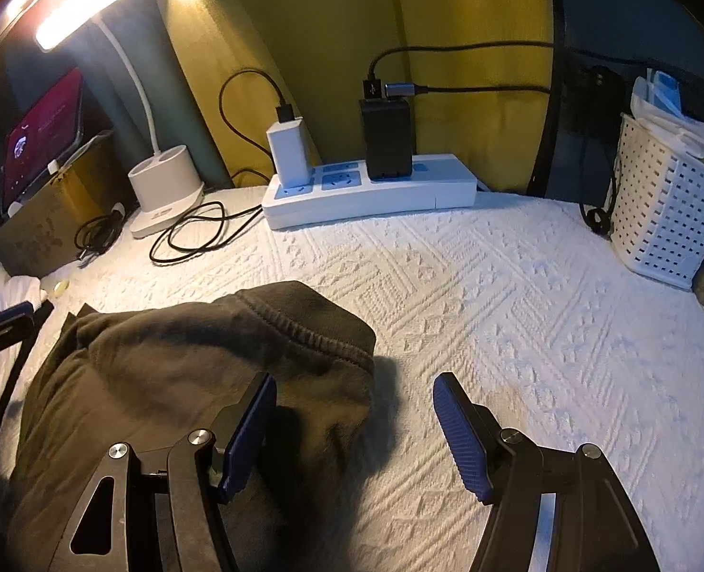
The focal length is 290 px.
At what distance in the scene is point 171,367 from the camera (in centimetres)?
13.8

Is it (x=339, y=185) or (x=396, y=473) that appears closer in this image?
(x=396, y=473)

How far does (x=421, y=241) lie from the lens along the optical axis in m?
0.21

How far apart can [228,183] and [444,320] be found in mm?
321

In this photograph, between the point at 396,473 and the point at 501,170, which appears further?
the point at 501,170

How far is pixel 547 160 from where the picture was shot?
0.21 m

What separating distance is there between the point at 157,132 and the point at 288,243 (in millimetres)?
259

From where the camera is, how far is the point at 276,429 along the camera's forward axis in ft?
0.35

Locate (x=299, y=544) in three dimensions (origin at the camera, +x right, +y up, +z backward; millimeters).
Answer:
(-23, -106, -85)

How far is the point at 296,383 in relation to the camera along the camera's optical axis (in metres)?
0.12

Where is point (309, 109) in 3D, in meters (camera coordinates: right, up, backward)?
(-0.040, 0.166, -0.240)

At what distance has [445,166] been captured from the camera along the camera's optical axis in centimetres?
24.7

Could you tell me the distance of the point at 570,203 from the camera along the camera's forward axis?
0.23 m

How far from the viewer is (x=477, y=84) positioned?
0.604ft

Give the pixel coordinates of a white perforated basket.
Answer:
(667,205)

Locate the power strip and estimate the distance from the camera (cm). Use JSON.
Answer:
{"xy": [371, 191], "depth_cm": 23.0}

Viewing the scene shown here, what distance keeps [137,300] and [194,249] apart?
73mm

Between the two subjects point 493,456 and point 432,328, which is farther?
point 432,328

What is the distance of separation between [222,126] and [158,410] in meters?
0.29
